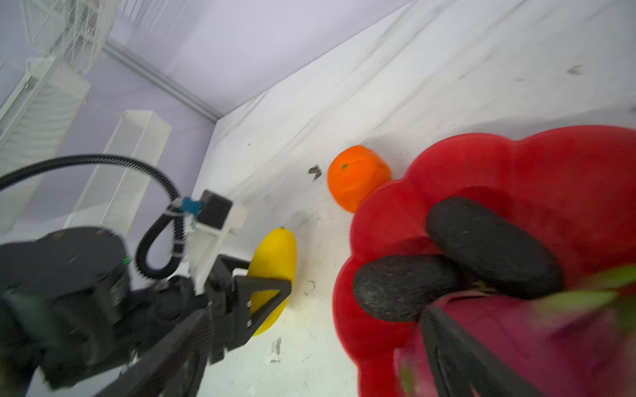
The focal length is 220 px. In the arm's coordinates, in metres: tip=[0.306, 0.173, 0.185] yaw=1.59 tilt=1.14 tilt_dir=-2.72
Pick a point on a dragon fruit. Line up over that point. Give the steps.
Dragon fruit: at (567, 336)
Where the gripper would land: (413, 324)
Offset right in the picture ≈ 0.083 m
Offset up in the picture ≈ -0.007 m
Picture right, in the arm's axes = (cos(yaw), sin(yaw)) = (cos(1.59), sin(1.59)) = (-0.019, 1.000)
Picture up, in the arm's axes = (-sin(yaw), cos(yaw)) = (-1.000, -0.019)
Move = offset right * picture right + offset up * picture up = 0.083 * (-0.019, 1.000) + (-0.007) * (-1.000, -0.019) = (0.005, 0.083) m
Target = tip + move = (0.306, 0.173) + (0.005, 0.083) = (0.311, 0.256) m
Length of the move = sqrt(0.005^2 + 0.083^2) = 0.083 m
Lined up to begin with (within 0.02 m)? 0.083 >= 0.02, so no
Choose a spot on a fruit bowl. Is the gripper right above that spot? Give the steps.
Fruit bowl: at (516, 154)
Where the gripper would land: (413, 324)
Offset right in the picture ≈ 0.104 m
Offset up in the picture ≈ 0.107 m
Picture right, in the arm's axes = (cos(yaw), sin(yaw)) = (cos(1.59), sin(1.59)) = (-0.019, 1.000)
Picture up, in the arm's axes = (-sin(yaw), cos(yaw)) = (-1.000, -0.019)
Move = offset right * picture right + offset up * picture up = 0.104 * (-0.019, 1.000) + 0.107 * (-1.000, -0.019) = (-0.109, 0.102) m
Target = tip + move = (0.306, 0.173) + (-0.109, 0.102) = (0.197, 0.275) m
Length of the move = sqrt((-0.109)^2 + 0.102^2) = 0.149 m
Lined up (within 0.02 m)? 0.149 >= 0.02, so no
